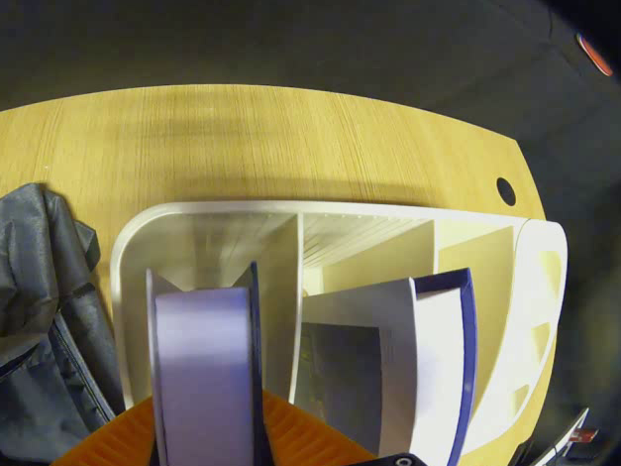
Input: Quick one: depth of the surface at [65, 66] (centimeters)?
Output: roughly 23.8cm
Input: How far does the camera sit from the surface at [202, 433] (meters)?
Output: roughly 0.084m
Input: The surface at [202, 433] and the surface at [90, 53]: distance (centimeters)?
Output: roughly 39.4cm
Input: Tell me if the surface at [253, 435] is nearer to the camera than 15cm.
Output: yes
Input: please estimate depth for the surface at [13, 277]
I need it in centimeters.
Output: roughly 19.9cm
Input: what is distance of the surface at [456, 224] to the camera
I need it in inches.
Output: roughly 7.5in
